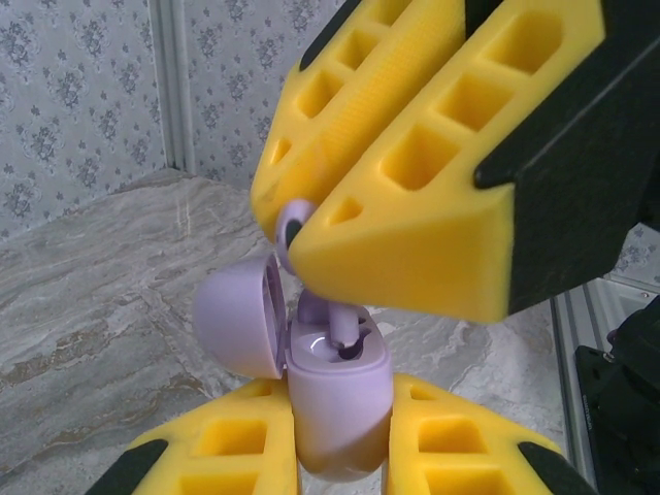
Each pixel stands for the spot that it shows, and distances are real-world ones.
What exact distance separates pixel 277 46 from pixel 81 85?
1.006 feet

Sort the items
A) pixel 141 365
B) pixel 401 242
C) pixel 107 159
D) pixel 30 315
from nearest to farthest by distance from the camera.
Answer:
pixel 401 242 → pixel 141 365 → pixel 30 315 → pixel 107 159

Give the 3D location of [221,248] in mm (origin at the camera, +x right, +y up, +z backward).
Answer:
(-164, 0, -582)

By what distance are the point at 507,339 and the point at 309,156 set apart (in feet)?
1.58

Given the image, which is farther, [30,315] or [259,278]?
[30,315]

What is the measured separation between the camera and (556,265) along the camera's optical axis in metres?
0.07

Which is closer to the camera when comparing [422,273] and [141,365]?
[422,273]

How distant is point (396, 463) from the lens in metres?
0.06

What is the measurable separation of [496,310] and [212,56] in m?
0.77

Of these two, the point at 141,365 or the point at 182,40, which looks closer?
the point at 141,365

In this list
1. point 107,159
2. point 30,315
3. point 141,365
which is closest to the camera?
point 141,365

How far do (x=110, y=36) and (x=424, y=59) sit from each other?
2.359ft

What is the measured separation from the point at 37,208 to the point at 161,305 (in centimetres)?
29.3

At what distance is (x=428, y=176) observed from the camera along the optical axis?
2.81 inches

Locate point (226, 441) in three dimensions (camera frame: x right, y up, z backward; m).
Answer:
(-0.019, -0.034, -0.070)

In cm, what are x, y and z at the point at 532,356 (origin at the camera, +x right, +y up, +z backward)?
(23.2, -12.7, -47.2)

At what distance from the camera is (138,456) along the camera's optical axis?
5.9 cm

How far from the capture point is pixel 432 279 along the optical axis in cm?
6.9

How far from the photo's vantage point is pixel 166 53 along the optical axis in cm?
71.8

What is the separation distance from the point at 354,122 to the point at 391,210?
0.092 ft

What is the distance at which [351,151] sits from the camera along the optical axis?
0.280 feet

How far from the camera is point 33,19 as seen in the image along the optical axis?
0.52m

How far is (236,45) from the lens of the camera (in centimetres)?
69.1
